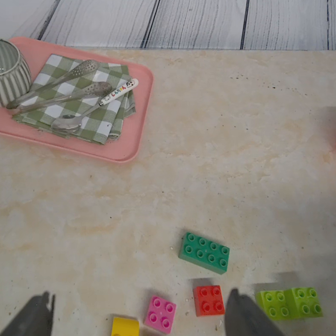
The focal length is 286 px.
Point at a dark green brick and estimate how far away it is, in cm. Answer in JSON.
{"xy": [204, 251], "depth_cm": 38.7}
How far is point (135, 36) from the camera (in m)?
0.593
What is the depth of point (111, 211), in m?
0.418
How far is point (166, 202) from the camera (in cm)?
43.4
